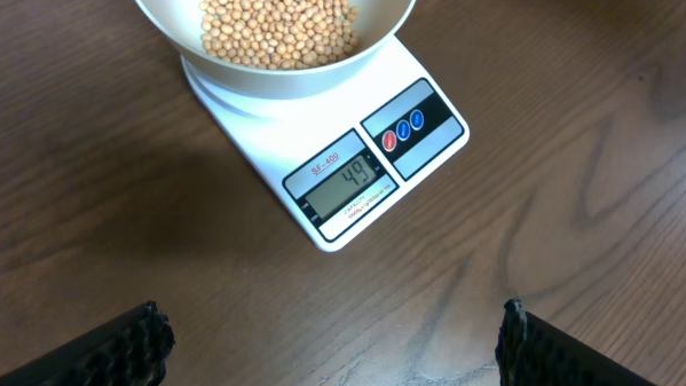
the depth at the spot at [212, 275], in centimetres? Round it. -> Approximately 26 cm.
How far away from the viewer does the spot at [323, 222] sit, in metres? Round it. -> Approximately 0.26 m.
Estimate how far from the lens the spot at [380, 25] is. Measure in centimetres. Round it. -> Approximately 24 cm.
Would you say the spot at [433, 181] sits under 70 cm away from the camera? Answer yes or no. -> Yes.
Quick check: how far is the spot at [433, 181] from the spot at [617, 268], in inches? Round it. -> Approximately 7 in.
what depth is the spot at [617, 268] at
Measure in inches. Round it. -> Approximately 12 in.
